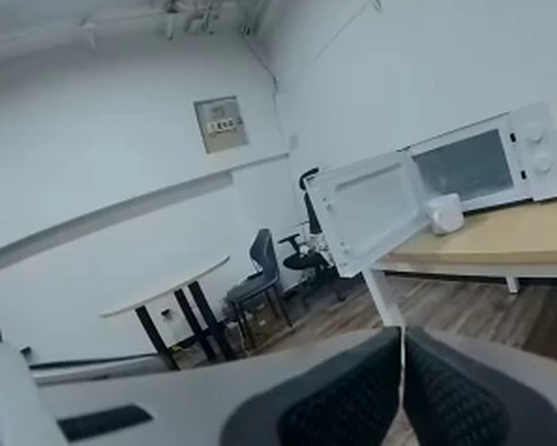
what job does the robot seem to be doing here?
probably putting a mug in the microwave
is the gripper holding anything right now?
no, it's empty
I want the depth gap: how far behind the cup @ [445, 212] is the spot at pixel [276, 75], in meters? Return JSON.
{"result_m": 2.55}
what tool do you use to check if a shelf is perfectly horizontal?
a spirit level
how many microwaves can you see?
there is one microwave.
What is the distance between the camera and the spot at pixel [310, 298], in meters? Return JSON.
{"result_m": 2.91}
